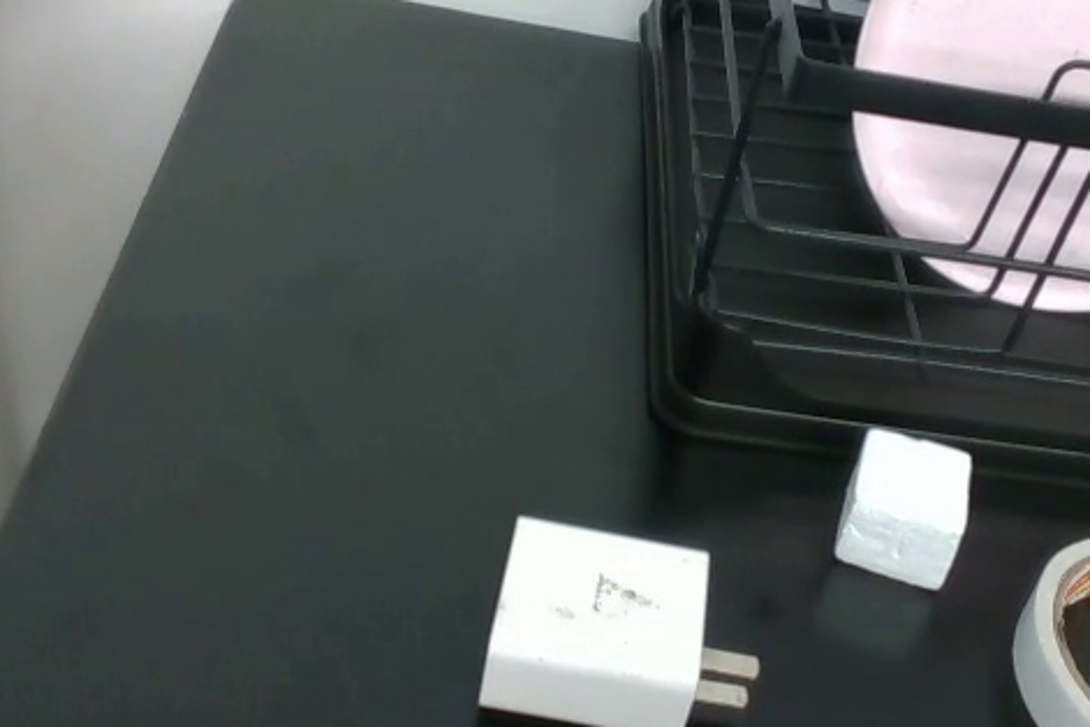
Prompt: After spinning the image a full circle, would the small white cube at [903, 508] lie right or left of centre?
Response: Right

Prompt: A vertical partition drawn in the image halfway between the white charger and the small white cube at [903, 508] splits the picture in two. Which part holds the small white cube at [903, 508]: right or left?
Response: Right

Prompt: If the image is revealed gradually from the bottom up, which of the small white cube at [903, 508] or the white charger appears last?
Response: The small white cube

